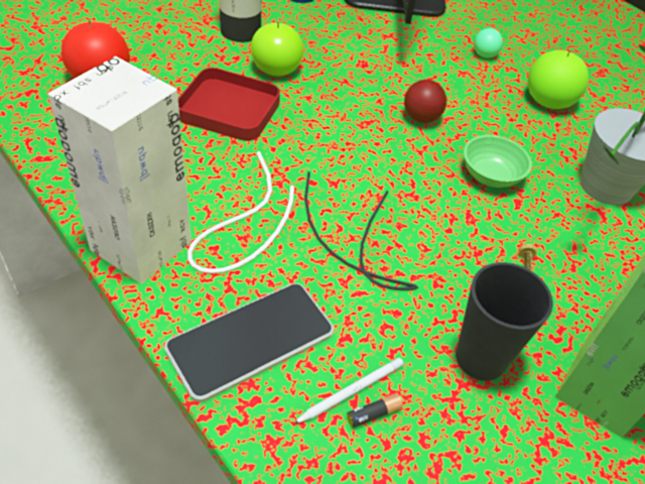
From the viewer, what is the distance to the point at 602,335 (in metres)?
0.542

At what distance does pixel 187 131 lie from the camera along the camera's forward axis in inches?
32.83

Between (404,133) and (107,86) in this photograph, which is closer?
(107,86)

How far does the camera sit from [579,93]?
2.932ft

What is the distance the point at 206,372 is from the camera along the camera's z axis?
60.5cm

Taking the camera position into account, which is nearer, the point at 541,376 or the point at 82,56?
the point at 541,376

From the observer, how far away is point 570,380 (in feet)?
1.959

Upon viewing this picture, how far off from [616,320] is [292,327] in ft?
0.957

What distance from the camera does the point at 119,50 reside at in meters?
0.840

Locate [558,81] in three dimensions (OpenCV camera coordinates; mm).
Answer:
(318, -217, 882)

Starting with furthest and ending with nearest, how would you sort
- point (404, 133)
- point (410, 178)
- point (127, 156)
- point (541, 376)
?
point (404, 133) → point (410, 178) → point (541, 376) → point (127, 156)

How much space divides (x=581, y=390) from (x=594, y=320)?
0.119 metres

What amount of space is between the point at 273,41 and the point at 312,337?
0.431 meters

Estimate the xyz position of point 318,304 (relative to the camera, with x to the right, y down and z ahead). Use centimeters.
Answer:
(-0.3, 6.3, 67.6)

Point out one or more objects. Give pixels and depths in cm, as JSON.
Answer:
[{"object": "box", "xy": [125, 164], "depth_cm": 56.2}, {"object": "battery", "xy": [374, 410], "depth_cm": 58.6}, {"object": "pen", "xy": [351, 390], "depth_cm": 60.4}]

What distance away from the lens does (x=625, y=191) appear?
2.581 ft

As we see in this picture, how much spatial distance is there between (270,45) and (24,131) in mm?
320

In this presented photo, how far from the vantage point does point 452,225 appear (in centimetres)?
76.5
